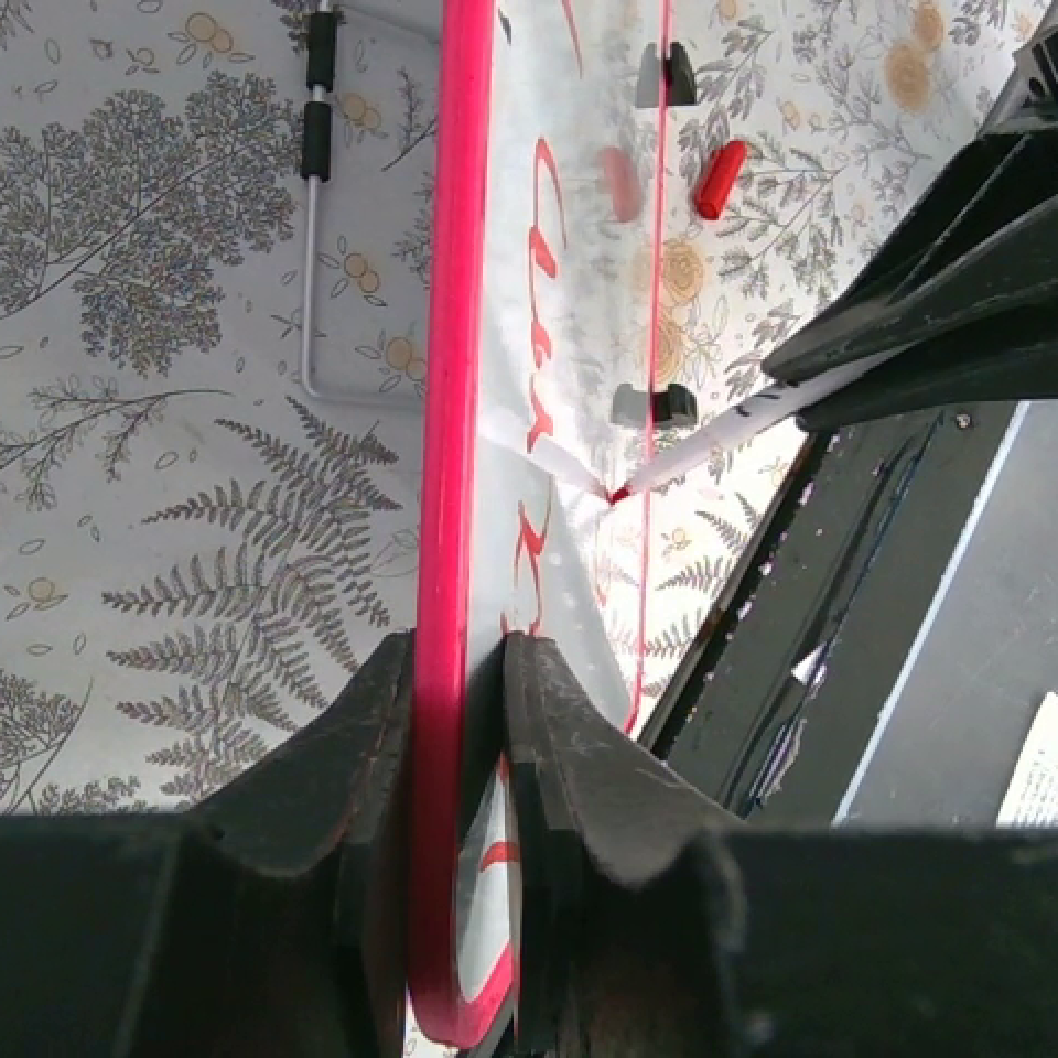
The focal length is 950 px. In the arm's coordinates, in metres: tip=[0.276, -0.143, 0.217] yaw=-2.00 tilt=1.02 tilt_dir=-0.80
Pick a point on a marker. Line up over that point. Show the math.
Marker: pixel (717, 435)
Going straight down, the gripper lands at: (179, 618)
Error right in the picture ≈ 0.112 m
Error up in the picture ≈ 0.053 m
Picture right, in the arm's axes = (cos(yaw), sin(yaw)) = (cos(-2.00), sin(-2.00)) = (-0.416, -0.909)
Picture up, in the arm's axes = (-sin(yaw), cos(yaw)) = (0.909, -0.416)
Move = error right * picture right + error up * picture up = 0.112 * (-0.416, -0.909) + 0.053 * (0.909, -0.416) = (0.002, -0.124) m
New position = tip + move = (0.276, -0.143) + (0.002, -0.124) = (0.278, -0.267) m
Distance to move = sqrt(0.002^2 + (-0.124)^2) = 0.124 m
Already lined up (within 0.02 m)? 0.124 >= 0.02, so no
